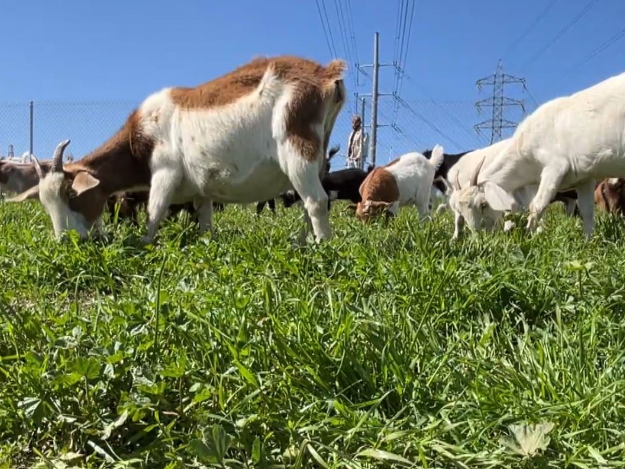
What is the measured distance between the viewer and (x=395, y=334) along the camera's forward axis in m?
2.14

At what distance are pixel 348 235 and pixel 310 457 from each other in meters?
3.72

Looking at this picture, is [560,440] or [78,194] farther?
[78,194]

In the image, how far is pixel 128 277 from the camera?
373 cm

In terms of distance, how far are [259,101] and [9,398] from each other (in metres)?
3.67

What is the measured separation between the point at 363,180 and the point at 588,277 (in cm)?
977

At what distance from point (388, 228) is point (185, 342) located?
145 inches

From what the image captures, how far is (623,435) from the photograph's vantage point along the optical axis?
1561mm

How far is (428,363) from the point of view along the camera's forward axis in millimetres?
2018

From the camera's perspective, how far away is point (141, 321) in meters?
2.37

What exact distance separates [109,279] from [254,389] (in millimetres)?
1318

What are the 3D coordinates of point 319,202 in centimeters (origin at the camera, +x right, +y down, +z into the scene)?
(6, -27, 494)

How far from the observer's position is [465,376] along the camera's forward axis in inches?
75.9

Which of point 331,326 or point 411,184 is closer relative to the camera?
point 331,326

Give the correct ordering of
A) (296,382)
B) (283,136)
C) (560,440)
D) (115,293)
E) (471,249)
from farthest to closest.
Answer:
(283,136) → (471,249) → (115,293) → (296,382) → (560,440)

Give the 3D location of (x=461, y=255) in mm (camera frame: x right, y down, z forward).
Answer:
(893, 124, 3623)

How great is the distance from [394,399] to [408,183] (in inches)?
388

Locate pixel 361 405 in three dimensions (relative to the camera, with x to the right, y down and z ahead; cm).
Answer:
(15, 51, 179)

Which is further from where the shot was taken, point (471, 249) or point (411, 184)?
point (411, 184)

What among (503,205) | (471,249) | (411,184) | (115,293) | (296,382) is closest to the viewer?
(296,382)

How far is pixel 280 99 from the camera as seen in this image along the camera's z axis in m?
5.03

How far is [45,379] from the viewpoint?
194 cm

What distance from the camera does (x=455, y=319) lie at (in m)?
2.63
